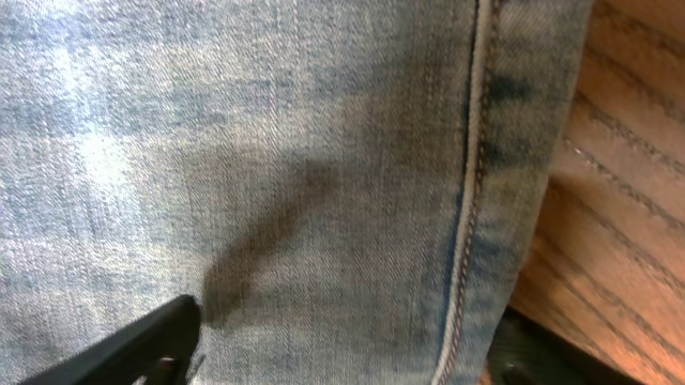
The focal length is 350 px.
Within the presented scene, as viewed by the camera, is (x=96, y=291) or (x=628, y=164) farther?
(x=96, y=291)

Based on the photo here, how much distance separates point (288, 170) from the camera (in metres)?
0.084

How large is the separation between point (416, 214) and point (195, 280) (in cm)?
6.4

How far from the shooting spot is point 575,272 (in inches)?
3.41

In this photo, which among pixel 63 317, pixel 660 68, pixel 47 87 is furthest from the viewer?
pixel 63 317

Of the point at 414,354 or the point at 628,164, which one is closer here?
the point at 628,164

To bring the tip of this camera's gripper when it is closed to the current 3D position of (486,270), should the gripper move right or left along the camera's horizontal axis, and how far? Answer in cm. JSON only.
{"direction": "right", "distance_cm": 3.7}

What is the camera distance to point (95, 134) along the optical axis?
0.090 metres

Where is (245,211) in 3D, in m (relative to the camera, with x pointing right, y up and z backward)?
(-0.025, -0.005, -0.088)

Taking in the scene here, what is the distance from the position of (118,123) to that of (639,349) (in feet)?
0.482

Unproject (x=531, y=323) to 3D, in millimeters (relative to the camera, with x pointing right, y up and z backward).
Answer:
(42, -29, -77)

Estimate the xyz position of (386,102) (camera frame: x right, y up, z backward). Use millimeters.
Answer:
(10, 20, -77)

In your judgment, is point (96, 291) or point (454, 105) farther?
point (96, 291)

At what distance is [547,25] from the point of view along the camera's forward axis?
67 millimetres

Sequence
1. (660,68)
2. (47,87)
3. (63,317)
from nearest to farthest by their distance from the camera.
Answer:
1. (660,68)
2. (47,87)
3. (63,317)

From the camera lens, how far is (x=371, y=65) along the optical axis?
0.075m

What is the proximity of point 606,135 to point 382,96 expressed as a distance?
0.160 feet

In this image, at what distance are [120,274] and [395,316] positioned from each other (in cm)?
8.2

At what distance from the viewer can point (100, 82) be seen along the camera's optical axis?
0.086 meters

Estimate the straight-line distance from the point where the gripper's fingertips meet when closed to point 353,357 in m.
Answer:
0.015

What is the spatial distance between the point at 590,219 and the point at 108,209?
125 mm

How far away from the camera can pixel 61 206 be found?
0.098 meters

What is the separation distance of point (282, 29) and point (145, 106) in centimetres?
4.0

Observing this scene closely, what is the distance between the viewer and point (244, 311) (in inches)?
3.86

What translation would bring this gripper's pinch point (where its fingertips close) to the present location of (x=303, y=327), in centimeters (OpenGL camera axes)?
(-1.0, -0.4, -0.2)

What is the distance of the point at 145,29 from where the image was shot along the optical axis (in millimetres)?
80
